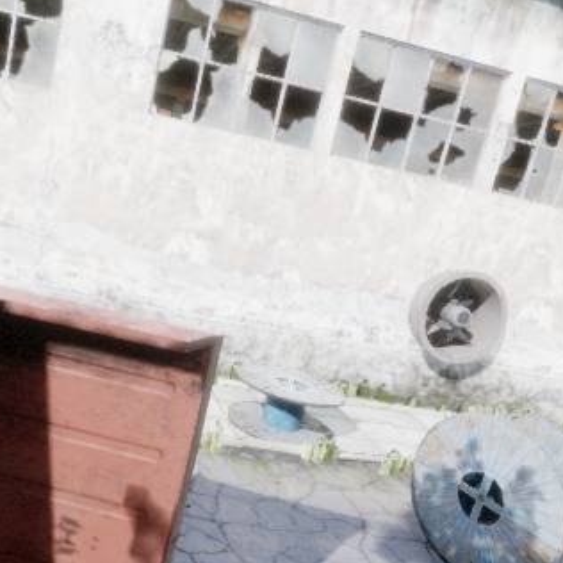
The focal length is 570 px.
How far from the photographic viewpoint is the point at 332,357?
14.1 meters

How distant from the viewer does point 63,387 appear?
3.34 m

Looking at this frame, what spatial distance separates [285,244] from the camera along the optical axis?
13244 mm

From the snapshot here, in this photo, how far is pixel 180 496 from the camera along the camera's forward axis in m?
3.50

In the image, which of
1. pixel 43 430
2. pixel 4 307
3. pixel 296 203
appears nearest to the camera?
pixel 4 307

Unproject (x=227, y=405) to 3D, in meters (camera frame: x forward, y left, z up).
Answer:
(11.43, 1.16, -2.53)

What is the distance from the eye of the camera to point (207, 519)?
7090 millimetres

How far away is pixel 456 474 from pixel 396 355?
6905 millimetres

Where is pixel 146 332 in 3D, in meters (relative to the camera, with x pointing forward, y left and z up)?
(3.02, 0.75, -0.28)

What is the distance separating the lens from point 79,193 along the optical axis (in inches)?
454

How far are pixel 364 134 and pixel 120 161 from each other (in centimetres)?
2003

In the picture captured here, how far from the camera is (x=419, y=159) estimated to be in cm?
3439

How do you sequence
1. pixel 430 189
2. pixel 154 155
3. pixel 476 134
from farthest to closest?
pixel 476 134 > pixel 430 189 > pixel 154 155

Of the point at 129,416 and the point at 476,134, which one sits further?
the point at 476,134

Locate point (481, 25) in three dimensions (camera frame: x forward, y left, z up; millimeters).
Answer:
(13809, -4152, 5516)

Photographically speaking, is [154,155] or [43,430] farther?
[154,155]

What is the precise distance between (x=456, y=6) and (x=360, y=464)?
9.91 m

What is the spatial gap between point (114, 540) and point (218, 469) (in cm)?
519

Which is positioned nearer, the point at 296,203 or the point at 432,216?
the point at 296,203

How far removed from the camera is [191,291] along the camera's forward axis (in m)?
12.7

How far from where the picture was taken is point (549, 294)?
51.6 feet

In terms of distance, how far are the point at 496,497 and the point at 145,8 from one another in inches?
415

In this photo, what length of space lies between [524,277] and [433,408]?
3.90 metres
